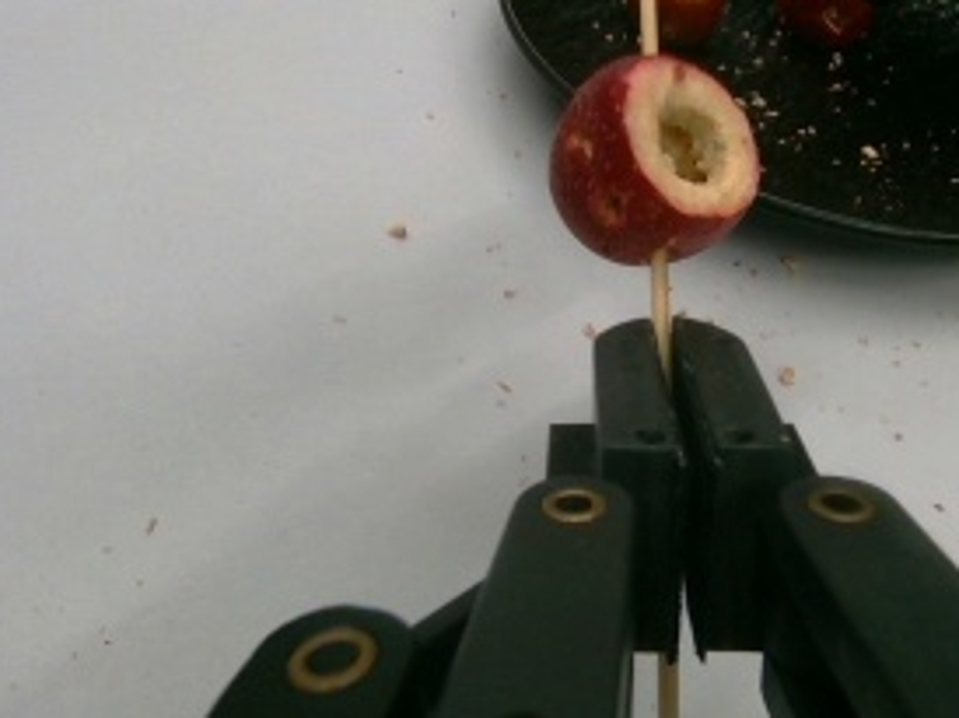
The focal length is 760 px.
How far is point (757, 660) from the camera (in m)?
0.12
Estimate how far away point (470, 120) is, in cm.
21.5
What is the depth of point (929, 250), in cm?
20.3
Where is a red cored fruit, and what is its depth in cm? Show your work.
Pixel: (652, 162)
Opposite edges: (576, 237), (725, 88)
Apparent size = √((725 − 576)² + (237 − 88)²) = 211 px
Physical size ≈ 2.5 cm
Depth = focal length × physical size ÷ apparent size = 760 × 2.5 ÷ 211 = 9.0 cm
